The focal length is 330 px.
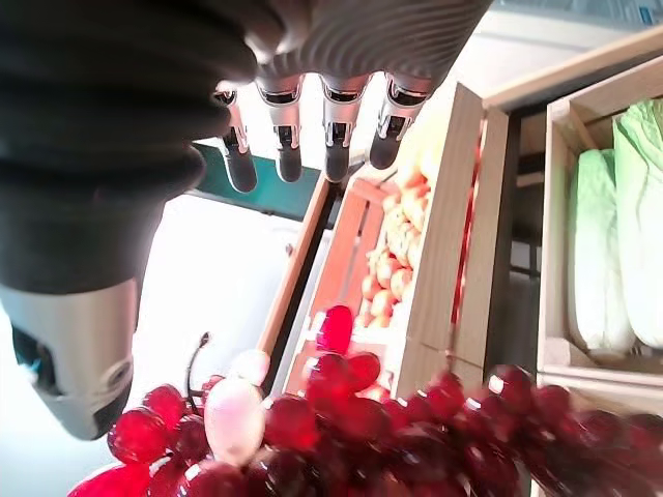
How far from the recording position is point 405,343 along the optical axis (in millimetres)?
422

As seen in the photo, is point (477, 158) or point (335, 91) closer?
point (335, 91)

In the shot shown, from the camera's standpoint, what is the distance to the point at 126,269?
0.228 ft

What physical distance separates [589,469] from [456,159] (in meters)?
0.54

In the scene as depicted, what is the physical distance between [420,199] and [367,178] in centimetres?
20.3

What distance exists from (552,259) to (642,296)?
0.12m

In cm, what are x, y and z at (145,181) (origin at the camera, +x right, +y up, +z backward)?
(-3.1, 1.5, -6.1)

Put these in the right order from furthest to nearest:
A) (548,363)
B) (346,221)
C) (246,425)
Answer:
(346,221)
(548,363)
(246,425)

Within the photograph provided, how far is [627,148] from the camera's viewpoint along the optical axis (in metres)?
0.48

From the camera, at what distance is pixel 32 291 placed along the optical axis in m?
0.06

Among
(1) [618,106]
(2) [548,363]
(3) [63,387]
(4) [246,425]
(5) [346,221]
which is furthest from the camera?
(5) [346,221]

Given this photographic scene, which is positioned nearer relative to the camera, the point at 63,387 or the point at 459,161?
the point at 63,387

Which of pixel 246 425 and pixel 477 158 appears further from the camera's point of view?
pixel 477 158

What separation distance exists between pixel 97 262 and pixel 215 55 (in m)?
0.04

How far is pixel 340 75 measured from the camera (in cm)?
9.0

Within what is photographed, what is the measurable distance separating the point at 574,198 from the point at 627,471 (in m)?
0.58

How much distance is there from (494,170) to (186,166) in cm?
65.1

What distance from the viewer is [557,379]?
15.90 inches

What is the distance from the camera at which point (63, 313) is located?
0.216 feet

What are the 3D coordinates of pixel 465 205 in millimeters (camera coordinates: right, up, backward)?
(248, 94, -540)

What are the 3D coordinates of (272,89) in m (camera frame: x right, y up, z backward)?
(-0.015, 0.064, -0.122)

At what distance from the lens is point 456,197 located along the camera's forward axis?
0.54 m

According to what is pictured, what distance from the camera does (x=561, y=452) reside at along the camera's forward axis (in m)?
0.11
